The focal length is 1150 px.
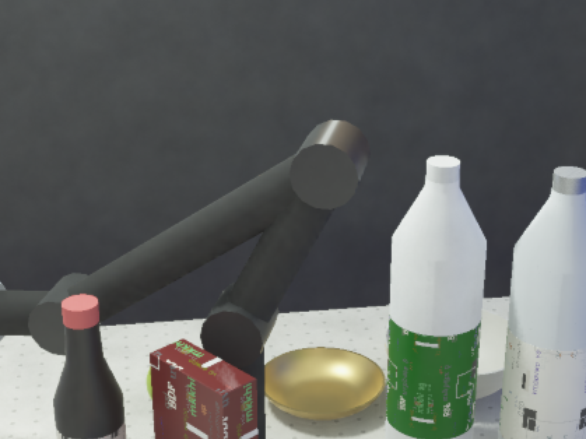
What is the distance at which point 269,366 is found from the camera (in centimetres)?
126.5

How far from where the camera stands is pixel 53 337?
106.6 centimetres

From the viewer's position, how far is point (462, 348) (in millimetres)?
1075

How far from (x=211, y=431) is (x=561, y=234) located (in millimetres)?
350

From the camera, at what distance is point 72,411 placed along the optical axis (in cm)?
97.4

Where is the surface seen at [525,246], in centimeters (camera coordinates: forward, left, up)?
(103.4, -20.9, -2.5)

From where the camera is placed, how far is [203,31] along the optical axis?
1440mm

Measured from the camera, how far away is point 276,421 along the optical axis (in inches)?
47.73

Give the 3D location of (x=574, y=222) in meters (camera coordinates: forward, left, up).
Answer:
(1.011, -0.247, -0.003)

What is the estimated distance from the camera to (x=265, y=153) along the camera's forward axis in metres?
1.515

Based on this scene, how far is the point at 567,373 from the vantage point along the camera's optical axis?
1047mm

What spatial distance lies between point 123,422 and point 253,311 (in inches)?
5.94

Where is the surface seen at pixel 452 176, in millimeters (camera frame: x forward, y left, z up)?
(1034, -143, 38)

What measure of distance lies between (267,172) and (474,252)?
0.215 m

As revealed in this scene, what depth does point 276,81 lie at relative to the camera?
4.853ft
